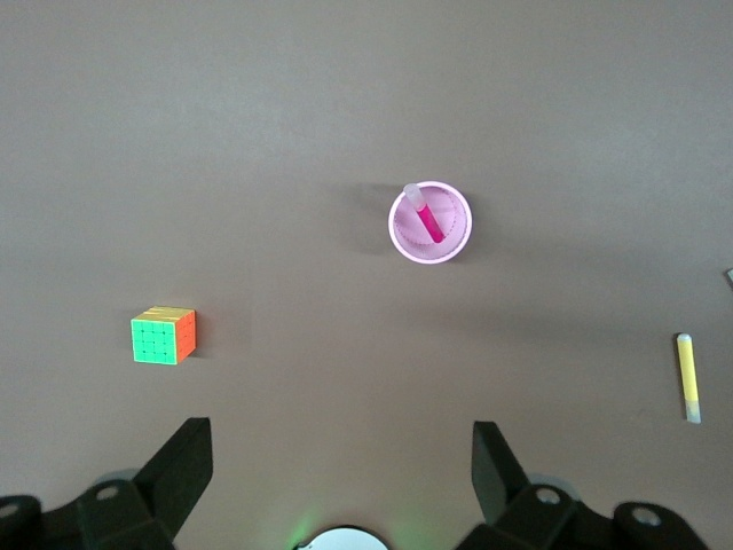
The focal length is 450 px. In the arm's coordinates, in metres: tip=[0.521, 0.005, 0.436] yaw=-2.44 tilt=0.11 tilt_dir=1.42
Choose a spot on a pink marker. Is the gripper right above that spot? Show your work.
Pink marker: pixel (424, 217)
Spot straight below the gripper: (389, 273)
Error right in the image ≈ 0.043 m
Error up in the image ≈ 0.076 m
Image right, in the arm's axes = (cos(yaw), sin(yaw)) = (cos(-2.44), sin(-2.44)) = (-0.764, -0.645)
Image up, in the arm's axes = (-sin(yaw), cos(yaw)) = (0.645, -0.764)
Move = error right · image right + error up · image up = 0.043 · (-0.764, -0.645) + 0.076 · (0.645, -0.764) = (0.016, -0.086) m
Target = tip + move = (0.521, 0.005) + (0.016, -0.086) = (0.537, -0.081) m
Length of the move = √(0.016² + (-0.086)²) = 0.087 m
Lined up (within 0.02 m)? 0.087 ≥ 0.02, so no
